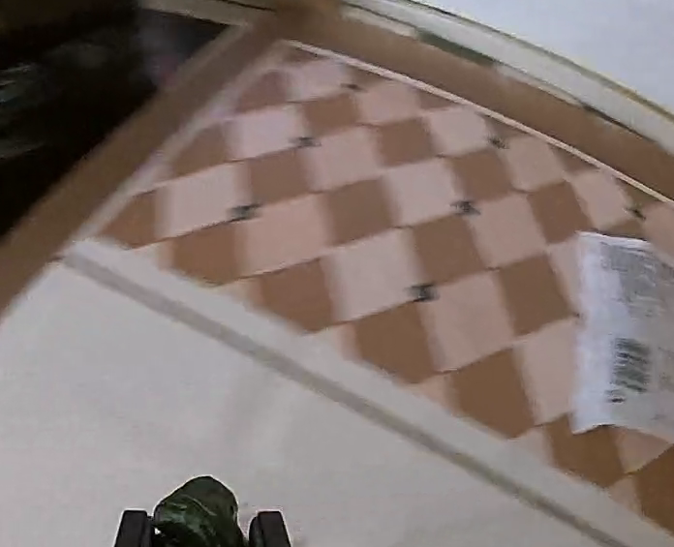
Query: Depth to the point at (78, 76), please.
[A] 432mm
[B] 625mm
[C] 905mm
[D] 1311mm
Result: [A] 432mm
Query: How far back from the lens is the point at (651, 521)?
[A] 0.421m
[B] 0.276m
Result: [B] 0.276m
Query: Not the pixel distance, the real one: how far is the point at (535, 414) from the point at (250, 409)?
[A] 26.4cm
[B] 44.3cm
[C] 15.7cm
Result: [C] 15.7cm
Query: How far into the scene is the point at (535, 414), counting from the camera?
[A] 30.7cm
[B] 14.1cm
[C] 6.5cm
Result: [A] 30.7cm
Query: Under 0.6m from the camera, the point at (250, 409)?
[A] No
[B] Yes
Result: [B] Yes
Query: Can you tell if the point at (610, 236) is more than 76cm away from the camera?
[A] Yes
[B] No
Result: [B] No
